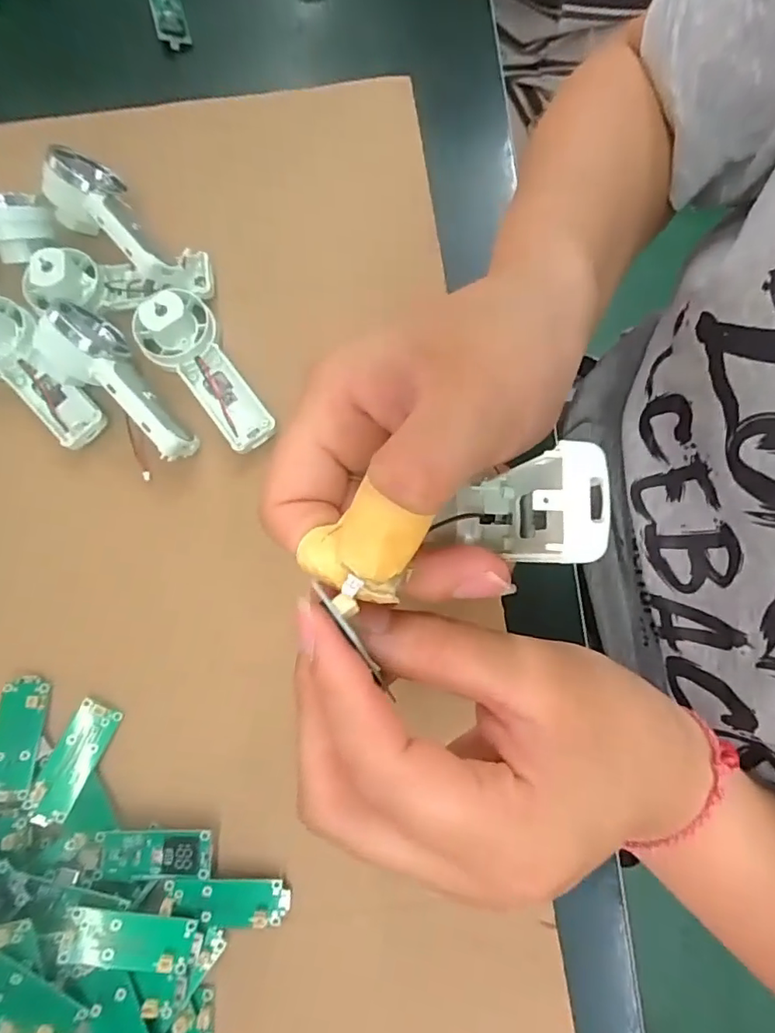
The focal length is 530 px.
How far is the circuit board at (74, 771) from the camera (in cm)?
23.4
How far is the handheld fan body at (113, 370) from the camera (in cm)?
25.9
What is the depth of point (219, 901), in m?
0.216
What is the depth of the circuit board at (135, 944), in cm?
21.0
